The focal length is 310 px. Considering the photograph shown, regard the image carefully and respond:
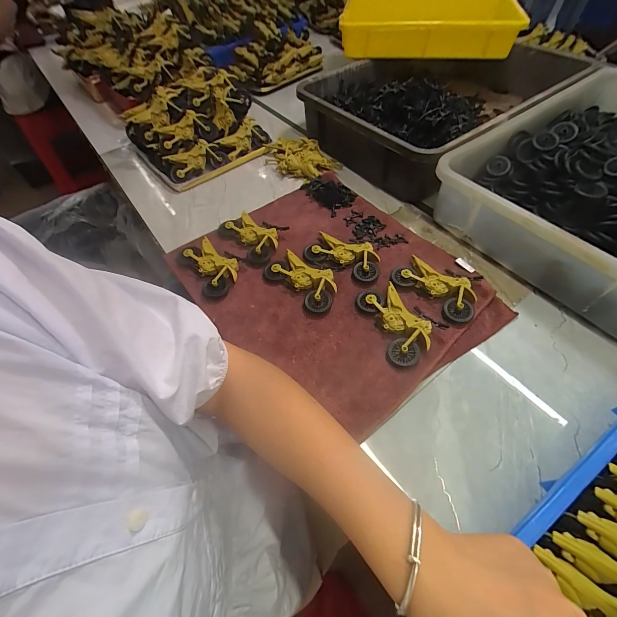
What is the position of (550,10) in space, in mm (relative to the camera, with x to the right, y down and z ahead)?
(687, -844, 867)

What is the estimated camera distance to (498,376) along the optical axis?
36.1 cm

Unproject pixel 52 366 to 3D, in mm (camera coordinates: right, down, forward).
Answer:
(-135, 30, 161)

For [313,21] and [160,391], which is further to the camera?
[313,21]

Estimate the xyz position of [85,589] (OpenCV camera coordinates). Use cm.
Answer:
(-11.1, 14.0, 15.3)

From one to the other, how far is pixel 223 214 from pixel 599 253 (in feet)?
1.73

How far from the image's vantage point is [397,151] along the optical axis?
1.582 ft

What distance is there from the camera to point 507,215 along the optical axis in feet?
1.29

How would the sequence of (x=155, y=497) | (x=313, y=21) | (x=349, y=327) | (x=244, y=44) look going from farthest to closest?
1. (x=313, y=21)
2. (x=244, y=44)
3. (x=349, y=327)
4. (x=155, y=497)

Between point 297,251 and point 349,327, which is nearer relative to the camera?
point 349,327

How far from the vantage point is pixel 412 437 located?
1.064ft

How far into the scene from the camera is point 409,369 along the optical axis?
1.188 feet

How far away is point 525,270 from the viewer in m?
0.43

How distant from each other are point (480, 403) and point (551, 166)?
385mm

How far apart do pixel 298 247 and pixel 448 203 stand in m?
0.24

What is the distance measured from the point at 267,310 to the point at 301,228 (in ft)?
0.55

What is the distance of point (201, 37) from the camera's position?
2.718 ft

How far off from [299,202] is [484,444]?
448 mm

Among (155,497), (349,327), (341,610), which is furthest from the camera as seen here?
(341,610)

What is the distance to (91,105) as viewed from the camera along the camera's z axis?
78.9 centimetres

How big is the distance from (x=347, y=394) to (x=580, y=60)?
0.81 metres

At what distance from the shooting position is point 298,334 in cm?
40.0

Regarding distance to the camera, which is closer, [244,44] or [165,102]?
[165,102]
